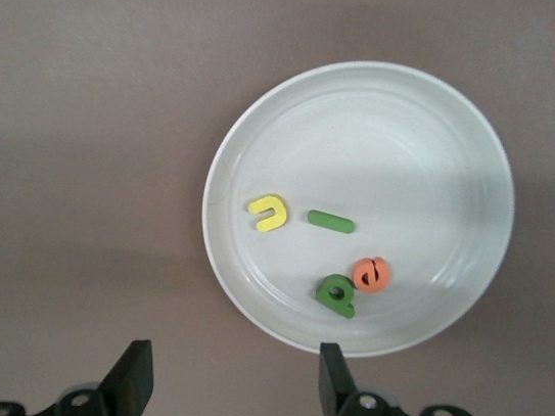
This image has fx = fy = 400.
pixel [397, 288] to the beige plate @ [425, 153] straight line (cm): 9.8
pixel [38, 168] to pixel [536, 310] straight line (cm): 38.0
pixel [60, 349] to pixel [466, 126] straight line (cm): 35.2
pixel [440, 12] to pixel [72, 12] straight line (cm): 23.7
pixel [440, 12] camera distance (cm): 24.8
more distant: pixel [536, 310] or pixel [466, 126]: pixel [536, 310]
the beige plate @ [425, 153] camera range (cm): 26.1
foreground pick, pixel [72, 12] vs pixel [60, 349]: pixel [72, 12]
